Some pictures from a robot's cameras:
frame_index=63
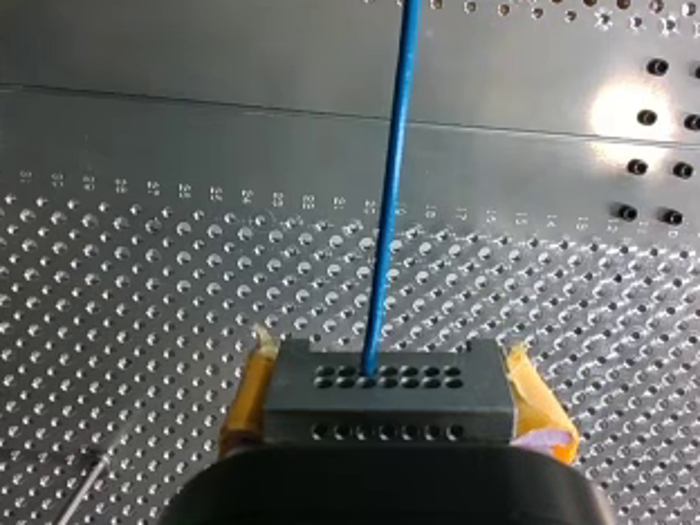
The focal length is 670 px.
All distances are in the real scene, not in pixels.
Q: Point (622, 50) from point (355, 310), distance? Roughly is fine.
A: 23 cm.
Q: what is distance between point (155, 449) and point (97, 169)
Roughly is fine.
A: 20 cm.
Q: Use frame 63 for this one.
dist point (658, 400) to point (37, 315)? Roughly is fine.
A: 44 cm.
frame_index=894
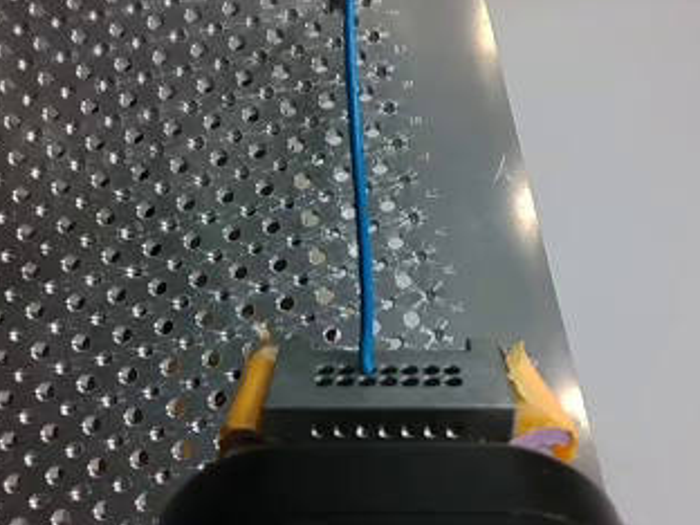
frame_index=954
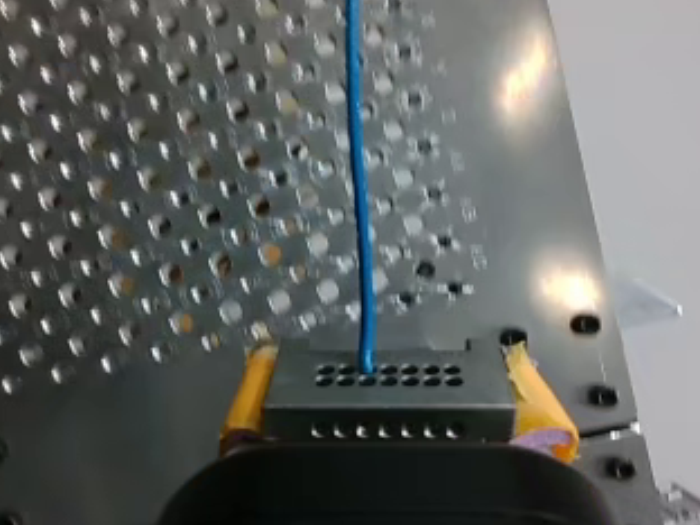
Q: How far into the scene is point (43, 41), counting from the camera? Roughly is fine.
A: 28 cm.
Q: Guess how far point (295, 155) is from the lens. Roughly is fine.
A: 28 cm.
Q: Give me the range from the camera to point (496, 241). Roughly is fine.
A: 27 cm.
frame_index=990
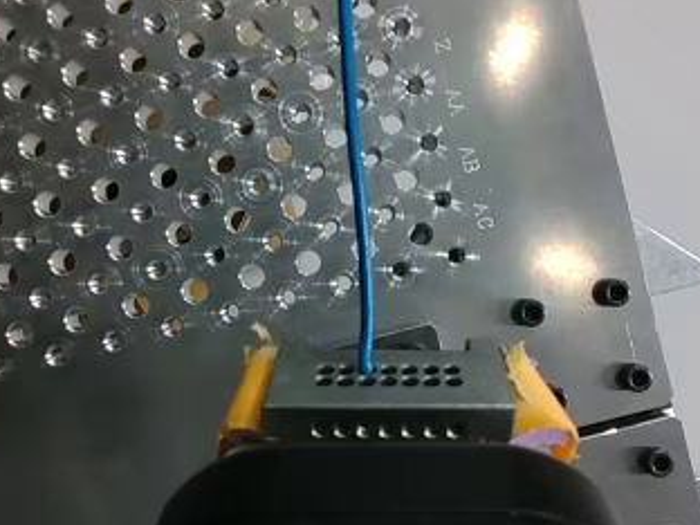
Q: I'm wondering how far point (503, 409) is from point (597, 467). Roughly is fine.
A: 15 cm.
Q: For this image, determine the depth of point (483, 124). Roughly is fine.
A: 23 cm.
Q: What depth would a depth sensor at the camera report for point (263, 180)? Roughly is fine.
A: 23 cm.
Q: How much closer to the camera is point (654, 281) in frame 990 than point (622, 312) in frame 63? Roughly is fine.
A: 21 cm.
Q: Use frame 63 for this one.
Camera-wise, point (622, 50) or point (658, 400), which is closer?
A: Point (622, 50).
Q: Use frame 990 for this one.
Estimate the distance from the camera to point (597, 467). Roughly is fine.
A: 23 cm.
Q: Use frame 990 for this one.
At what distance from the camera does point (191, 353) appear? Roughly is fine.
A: 23 cm.
